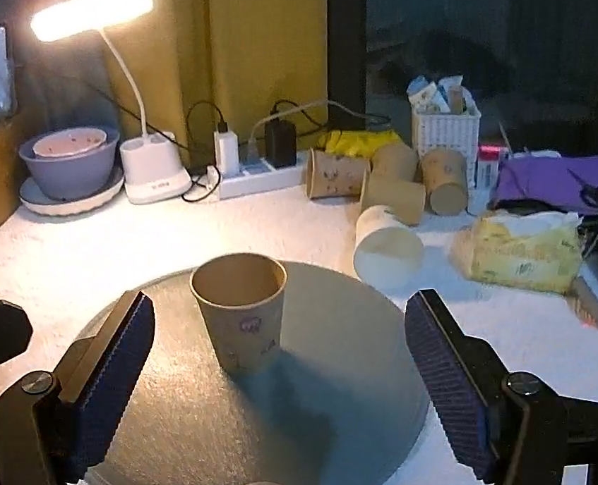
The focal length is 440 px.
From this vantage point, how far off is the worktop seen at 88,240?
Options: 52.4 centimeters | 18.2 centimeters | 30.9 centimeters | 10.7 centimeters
52.4 centimeters
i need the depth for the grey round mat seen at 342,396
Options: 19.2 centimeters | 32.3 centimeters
32.3 centimeters
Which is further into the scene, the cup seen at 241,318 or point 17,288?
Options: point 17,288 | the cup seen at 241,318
point 17,288
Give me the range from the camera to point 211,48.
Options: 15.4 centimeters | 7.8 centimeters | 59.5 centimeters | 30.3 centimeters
59.5 centimeters
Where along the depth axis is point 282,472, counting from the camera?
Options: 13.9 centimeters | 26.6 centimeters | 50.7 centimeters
26.6 centimeters
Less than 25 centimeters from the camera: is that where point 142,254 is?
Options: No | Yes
No
